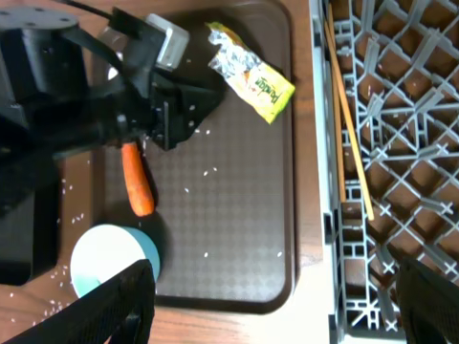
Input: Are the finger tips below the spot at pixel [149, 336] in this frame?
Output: no
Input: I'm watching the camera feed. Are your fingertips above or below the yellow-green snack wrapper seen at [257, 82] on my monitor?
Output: below
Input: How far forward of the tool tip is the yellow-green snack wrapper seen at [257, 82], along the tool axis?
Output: roughly 13.1 inches
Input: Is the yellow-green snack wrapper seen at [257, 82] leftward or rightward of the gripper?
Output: left
